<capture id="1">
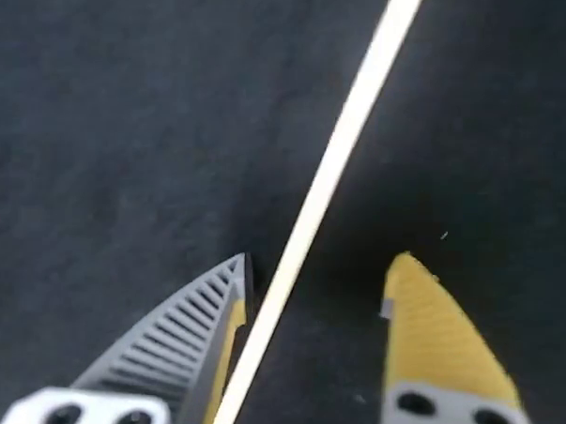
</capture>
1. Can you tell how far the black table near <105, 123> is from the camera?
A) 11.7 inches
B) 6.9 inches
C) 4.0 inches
C
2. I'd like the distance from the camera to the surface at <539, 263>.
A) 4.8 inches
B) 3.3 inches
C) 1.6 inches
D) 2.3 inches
A
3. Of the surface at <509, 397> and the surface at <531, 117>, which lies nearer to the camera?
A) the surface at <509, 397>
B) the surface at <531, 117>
A
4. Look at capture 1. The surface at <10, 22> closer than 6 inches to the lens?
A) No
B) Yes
B
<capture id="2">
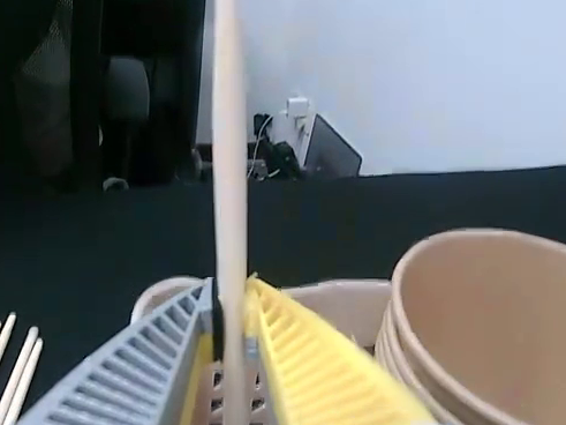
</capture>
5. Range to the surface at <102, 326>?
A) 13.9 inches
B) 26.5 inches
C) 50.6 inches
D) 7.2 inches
A
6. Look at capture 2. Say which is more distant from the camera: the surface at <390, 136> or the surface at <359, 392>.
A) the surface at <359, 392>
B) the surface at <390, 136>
B
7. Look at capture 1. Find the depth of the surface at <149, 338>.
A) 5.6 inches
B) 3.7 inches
B
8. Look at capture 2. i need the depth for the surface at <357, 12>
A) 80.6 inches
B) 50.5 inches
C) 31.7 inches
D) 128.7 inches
B
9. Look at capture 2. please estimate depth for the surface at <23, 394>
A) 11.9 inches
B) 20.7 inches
A
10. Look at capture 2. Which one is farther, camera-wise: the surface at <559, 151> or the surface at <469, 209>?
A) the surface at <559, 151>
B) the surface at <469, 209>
A
